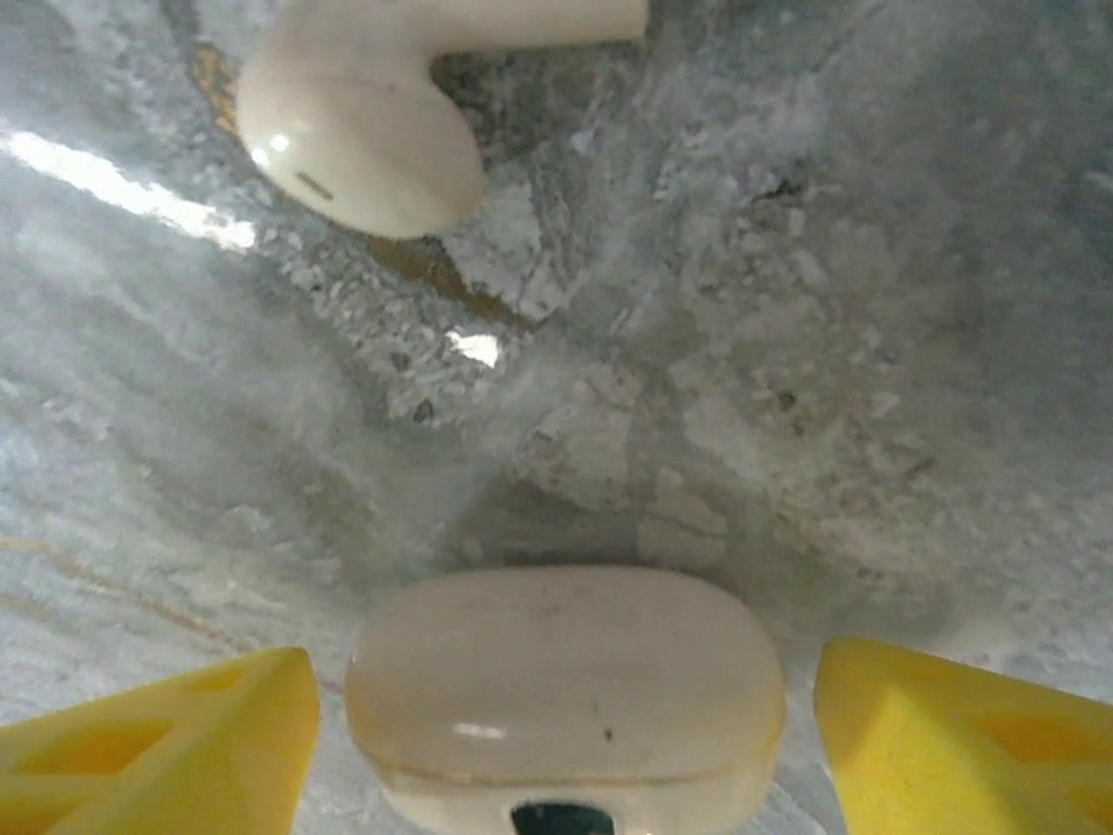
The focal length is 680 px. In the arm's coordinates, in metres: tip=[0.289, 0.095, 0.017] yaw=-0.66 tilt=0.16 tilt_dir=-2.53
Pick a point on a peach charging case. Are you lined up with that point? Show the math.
Peach charging case: at (566, 696)
Where the gripper would land: (567, 675)
Error right in the picture ≈ 0.000 m
Error up in the picture ≈ 0.018 m (measured in the arm's xy plane; from this camera angle, the point appears below the landing spot)
Picture right, in the arm's axes = (cos(yaw), sin(yaw)) = (cos(-0.66), sin(-0.66)) = (0.790, -0.613)
Picture up, in the arm's axes = (-sin(yaw), cos(yaw)) = (0.613, 0.790)
Move = error right * picture right + error up * picture up = 0.000 * (0.790, -0.613) + 0.018 * (0.613, 0.790) = (0.011, 0.014) m
Goal = tip + move = (0.289, 0.095) + (0.011, 0.014) = (0.300, 0.109) m
Distance to move = sqrt(0.011^2 + 0.014^2) = 0.018 m
Lined up (within 0.02 m)? 0.018 < 0.02, so yes
